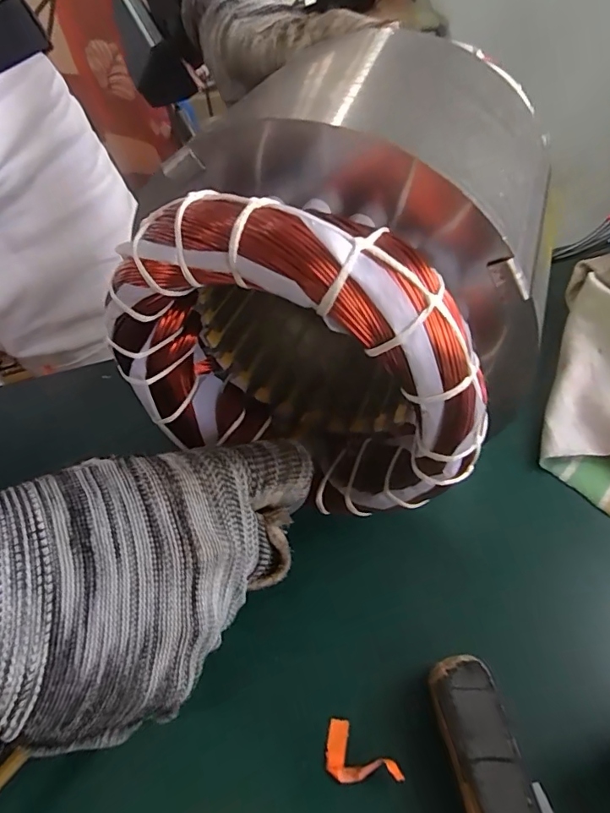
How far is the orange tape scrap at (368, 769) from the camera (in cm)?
16.2
